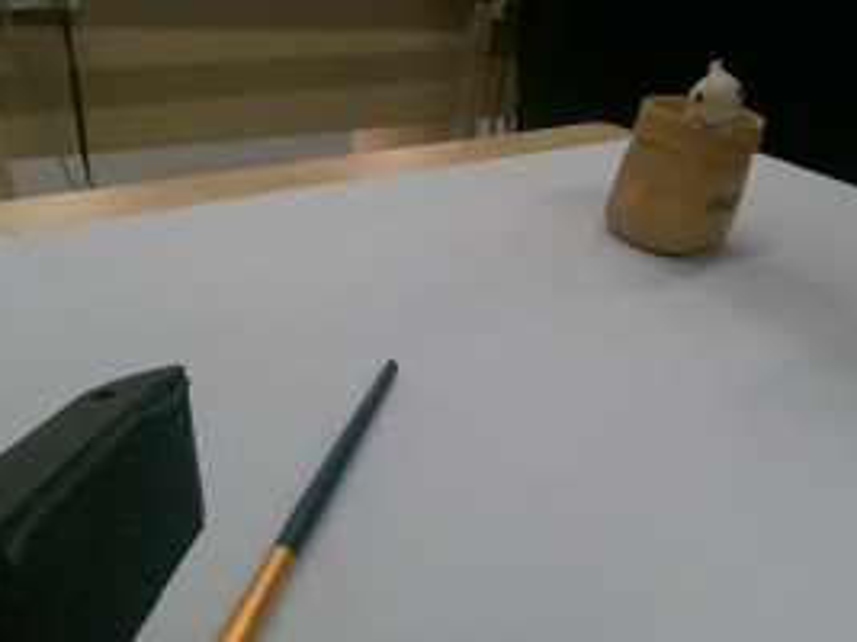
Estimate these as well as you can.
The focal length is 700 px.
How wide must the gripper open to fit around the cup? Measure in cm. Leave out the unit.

7.1

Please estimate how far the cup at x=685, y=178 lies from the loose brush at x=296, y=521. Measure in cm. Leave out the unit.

30.2

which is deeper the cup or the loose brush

cup

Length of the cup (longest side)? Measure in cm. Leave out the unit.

10.3

